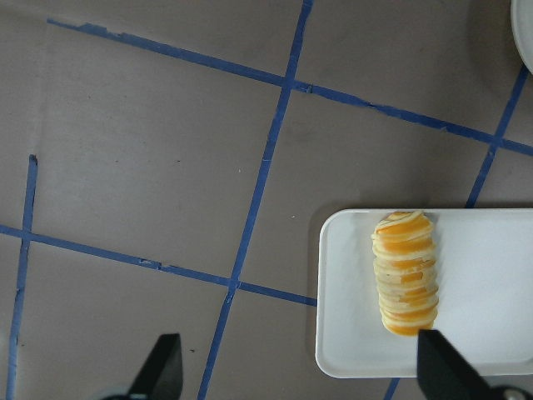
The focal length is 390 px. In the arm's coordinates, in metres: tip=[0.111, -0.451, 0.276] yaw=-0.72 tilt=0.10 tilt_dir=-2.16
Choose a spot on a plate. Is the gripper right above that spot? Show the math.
Plate: at (484, 245)
Spot straight below the gripper: (275, 200)
Error right in the picture ≈ 0.240 m
Error up in the picture ≈ -0.060 m
Picture right, in the arm's axes = (cos(yaw), sin(yaw)) = (cos(-0.72), sin(-0.72)) = (0.752, -0.659)
Picture up, in the arm's axes = (-sin(yaw), cos(yaw)) = (0.659, 0.752)
Move = error right × picture right + error up × picture up = 0.240 × (0.752, -0.659) + (-0.060) × (0.659, 0.752) = (0.141, -0.203) m
Goal = tip + move = (0.111, -0.451) + (0.141, -0.203) = (0.252, -0.654) m
Length of the move = √(0.141² + (-0.203)²) = 0.247 m
Lined up (within 0.02 m)? 0.247 ≥ 0.02, so no
